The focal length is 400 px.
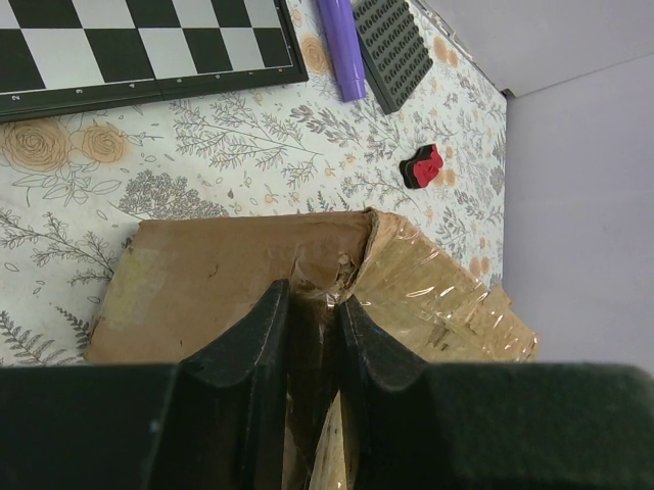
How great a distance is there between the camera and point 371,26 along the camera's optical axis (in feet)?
1.522

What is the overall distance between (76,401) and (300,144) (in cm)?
39.9

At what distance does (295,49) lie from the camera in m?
0.385

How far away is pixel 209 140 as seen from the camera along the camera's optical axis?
13.42 inches

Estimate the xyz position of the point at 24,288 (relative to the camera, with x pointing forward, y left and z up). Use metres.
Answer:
(0.247, 0.184, -0.025)

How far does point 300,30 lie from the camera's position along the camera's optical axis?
1.378 ft

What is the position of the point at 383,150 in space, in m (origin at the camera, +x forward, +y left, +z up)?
(0.508, -0.082, 0.125)

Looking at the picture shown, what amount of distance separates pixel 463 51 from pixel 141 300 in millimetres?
699

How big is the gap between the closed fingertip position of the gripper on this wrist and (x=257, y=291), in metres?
0.024

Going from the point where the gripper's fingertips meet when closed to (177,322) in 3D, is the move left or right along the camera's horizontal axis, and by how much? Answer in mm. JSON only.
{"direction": "left", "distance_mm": 68}

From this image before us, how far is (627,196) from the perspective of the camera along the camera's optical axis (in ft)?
2.170

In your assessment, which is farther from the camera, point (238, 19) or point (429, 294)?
point (238, 19)

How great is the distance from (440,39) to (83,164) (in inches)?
22.45

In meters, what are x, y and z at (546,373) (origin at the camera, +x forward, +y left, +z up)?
(0.034, -0.019, -0.011)

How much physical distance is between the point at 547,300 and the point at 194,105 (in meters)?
0.679

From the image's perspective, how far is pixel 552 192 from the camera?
0.747 metres

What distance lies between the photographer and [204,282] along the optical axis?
0.186 m

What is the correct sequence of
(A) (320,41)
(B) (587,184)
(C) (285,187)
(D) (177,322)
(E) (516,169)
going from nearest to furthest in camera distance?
(D) (177,322)
(C) (285,187)
(A) (320,41)
(B) (587,184)
(E) (516,169)

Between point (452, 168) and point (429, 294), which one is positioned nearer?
point (429, 294)

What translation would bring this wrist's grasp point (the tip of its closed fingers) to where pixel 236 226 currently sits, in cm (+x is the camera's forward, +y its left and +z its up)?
(3.0, 3.5, 2.8)

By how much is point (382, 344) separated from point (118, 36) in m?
0.291

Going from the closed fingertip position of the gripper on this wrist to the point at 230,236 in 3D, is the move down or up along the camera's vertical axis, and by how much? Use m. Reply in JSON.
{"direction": "up", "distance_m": 0.024}

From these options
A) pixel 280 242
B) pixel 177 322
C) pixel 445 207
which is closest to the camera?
pixel 280 242

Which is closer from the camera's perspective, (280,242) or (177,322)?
(280,242)

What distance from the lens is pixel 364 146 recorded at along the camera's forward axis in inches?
18.99

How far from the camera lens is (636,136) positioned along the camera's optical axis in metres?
0.670

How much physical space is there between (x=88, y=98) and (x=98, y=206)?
0.072 meters
